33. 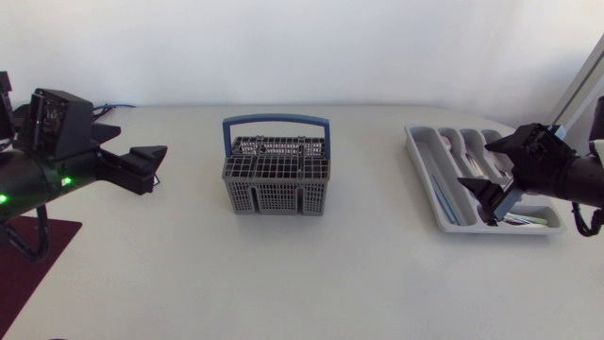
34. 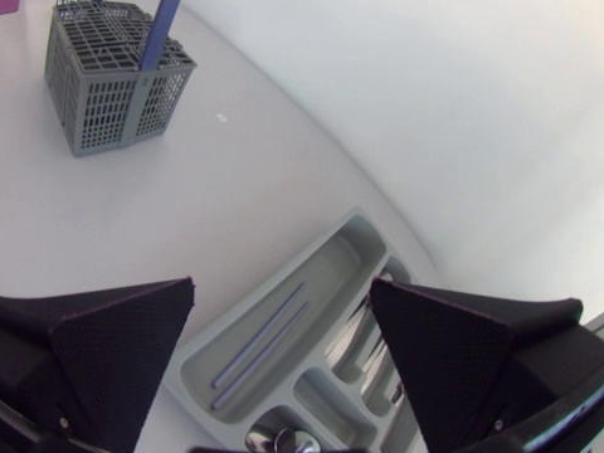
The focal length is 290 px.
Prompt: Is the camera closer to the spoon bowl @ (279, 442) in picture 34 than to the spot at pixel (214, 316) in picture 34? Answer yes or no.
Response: Yes.

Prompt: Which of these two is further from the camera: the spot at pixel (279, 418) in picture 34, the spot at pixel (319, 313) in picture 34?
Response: The spot at pixel (319, 313) in picture 34.

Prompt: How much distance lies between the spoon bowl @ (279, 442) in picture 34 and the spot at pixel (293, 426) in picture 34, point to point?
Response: 0.022 m.

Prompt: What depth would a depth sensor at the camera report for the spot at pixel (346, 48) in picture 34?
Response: 0.558 m.

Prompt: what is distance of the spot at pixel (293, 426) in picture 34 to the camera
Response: 0.230 m.

